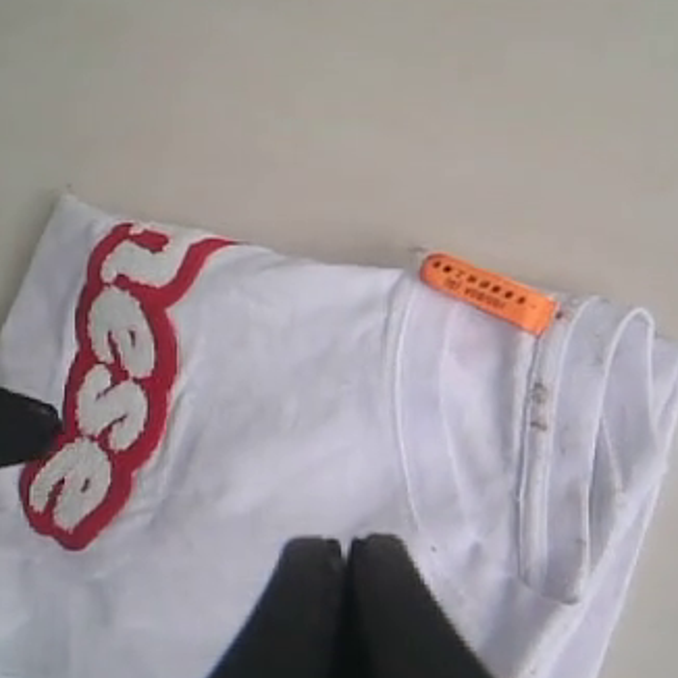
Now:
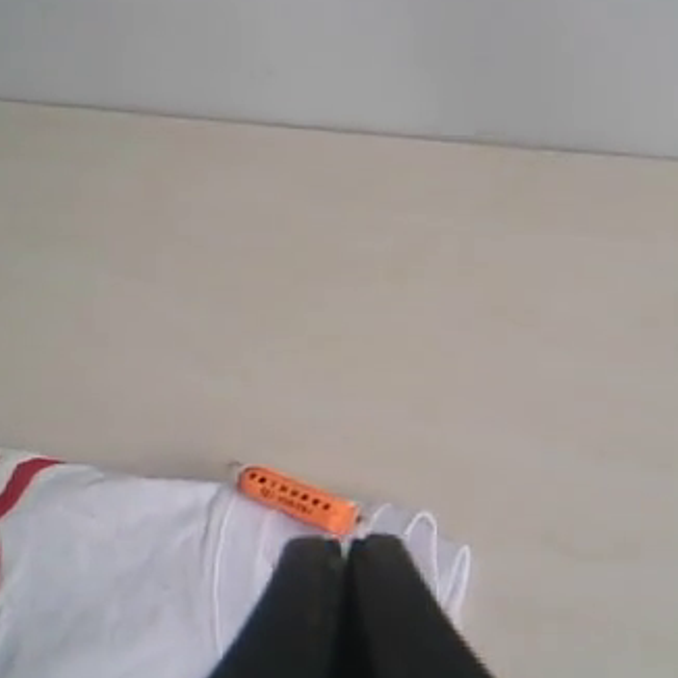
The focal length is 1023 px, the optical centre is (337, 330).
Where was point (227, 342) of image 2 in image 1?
[410, 104]
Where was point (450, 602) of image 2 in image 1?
[664, 413]
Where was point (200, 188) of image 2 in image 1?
out of view
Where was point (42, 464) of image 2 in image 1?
[215, 245]
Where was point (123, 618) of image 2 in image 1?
[302, 410]
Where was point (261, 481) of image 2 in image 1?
[445, 270]
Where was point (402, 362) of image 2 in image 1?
[618, 126]
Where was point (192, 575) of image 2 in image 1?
[372, 368]
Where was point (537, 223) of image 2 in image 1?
out of view
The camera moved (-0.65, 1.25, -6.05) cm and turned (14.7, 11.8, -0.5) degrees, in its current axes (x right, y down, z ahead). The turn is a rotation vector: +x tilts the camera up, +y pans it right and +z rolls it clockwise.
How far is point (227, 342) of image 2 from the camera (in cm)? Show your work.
Match in image 1: (410, 104)
Lens distortion: small
With the camera's turn undone = (410, 104) rotated by (-14.7, -11.8, 0.5) degrees = (199, 370)
Shift in x = 199 - 227 = -28 px
Pixels from centre = 199 - 337 = -138 px
Depth = (focal length · move right - pixels from centre · move ahead) / shift = (1023 · (-0.65) - (-138) · (-6.05)) / (-28) = (-664.95 - 834.9) / (-28) = -1499.85 / (-28) = 53.6 cm
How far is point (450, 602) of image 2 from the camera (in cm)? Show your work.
Match in image 1: (664, 413)
Lens distortion: small
With the camera's turn undone = (664, 413) rotated by (-14.7, -11.8, 0.5) degrees = (452, 682)
Shift in y = 682 - 602 = 80 px
Pixels from centre = 682 - 330 = 352 px
Depth = (focal length · move down - pixels from centre · move ahead) / shift = (1023 · 1.25 - 352 · (-6.05)) / 80 = (1278.75 - (-2129.6)) / 80 = 3408.35 / 80 = 42.6 cm
